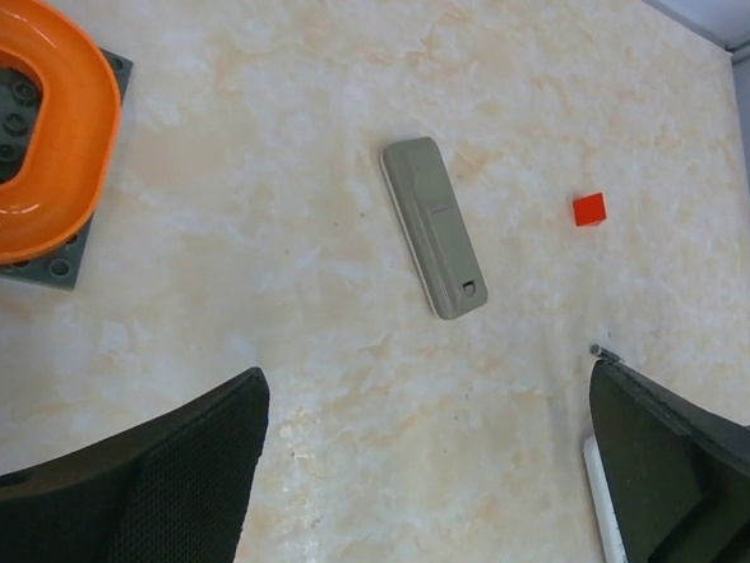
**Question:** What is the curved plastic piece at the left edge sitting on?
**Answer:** It's sitting on a dark studded plate.

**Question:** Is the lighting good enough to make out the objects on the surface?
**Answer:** Yes, bright and fairly even.

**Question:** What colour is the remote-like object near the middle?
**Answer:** It's a greenish grey.

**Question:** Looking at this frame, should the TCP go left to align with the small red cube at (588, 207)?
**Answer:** no

